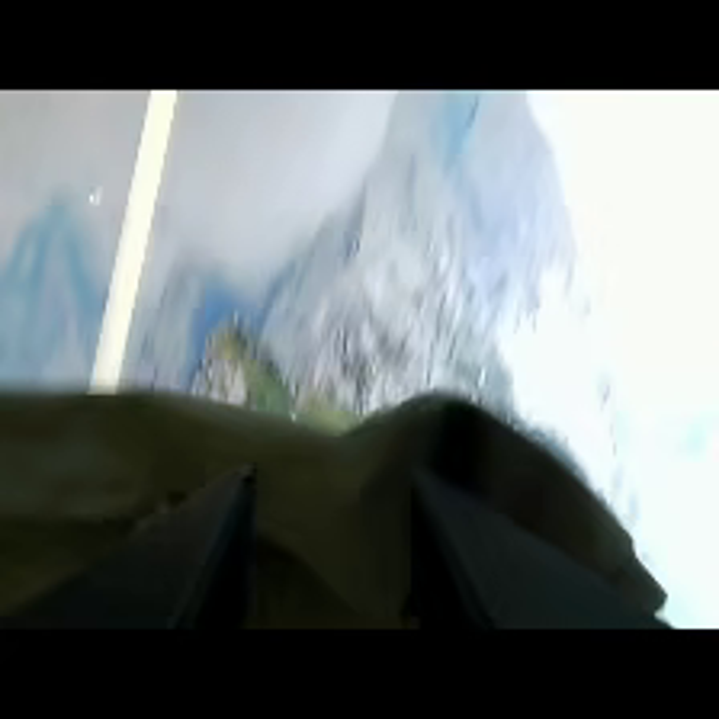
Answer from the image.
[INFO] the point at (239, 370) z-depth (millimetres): 463
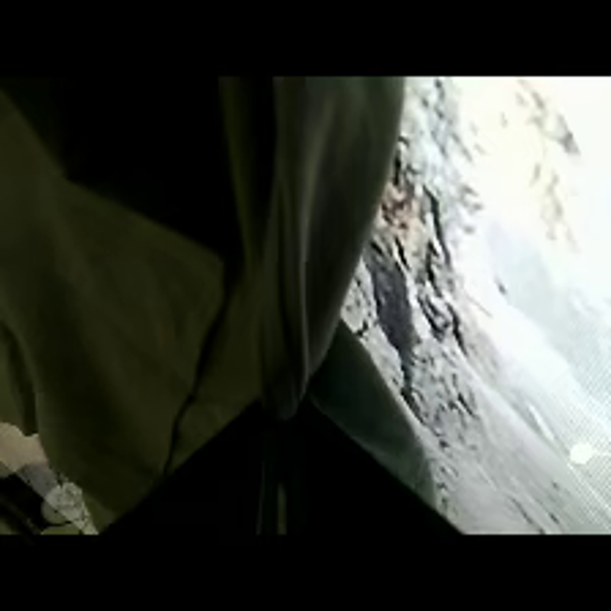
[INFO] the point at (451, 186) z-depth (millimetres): 205
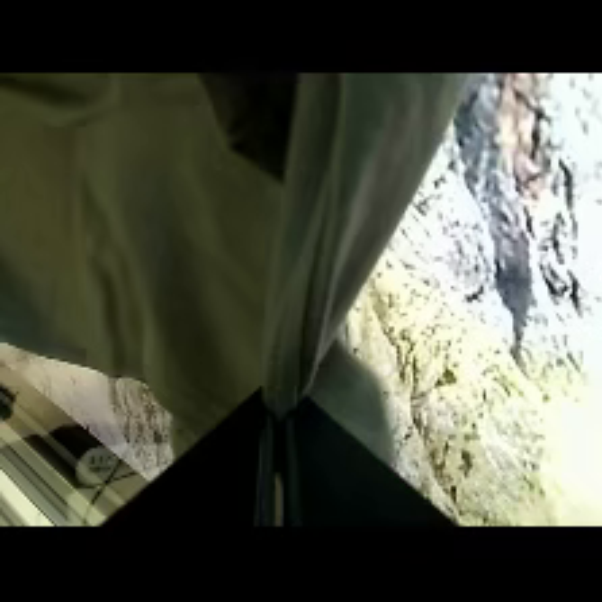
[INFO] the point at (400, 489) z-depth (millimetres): 108
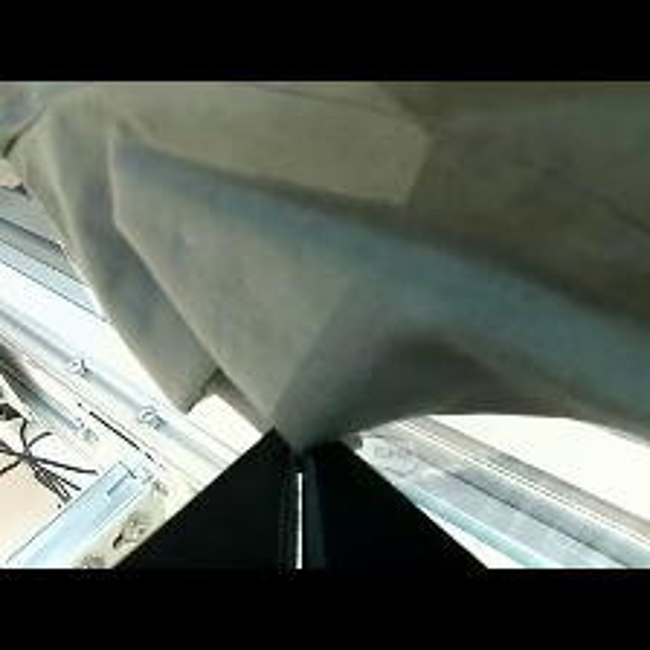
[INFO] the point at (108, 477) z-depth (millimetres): 387
